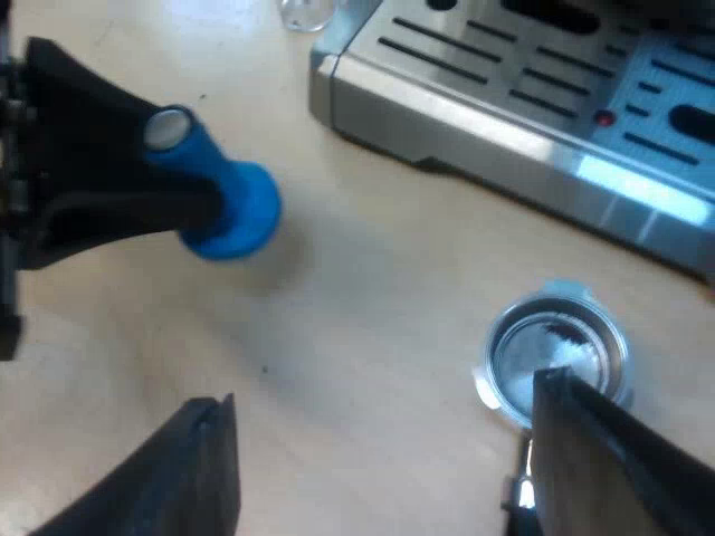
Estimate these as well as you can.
> In this picture, how far from the camera is the holder @ (x=552, y=352) in centimeters? Number only.
30.2
> In this picture, how far from the camera is pixel (x=591, y=440) in centimeters? Number only.
9.4
> In this picture, how far from the camera is pixel (x=29, y=472) in centimeters? Number only.
35.2
> In this picture, how far from the camera is pixel (x=570, y=515) in centimeters? Number only.
10.4
> In this picture, how far from the camera is pixel (x=266, y=139) in centimeters? Number only.
42.7
> In this picture, how far from the camera is pixel (x=606, y=130) in centimeters? Number only.
33.7
> So how far is pixel (x=570, y=515) from the holder @ (x=552, y=352) in centimeters? Number only.
20.5
> What's the spatial distance between pixel (x=63, y=199) and pixel (x=591, y=440) in centimeters? Number only.
19.6
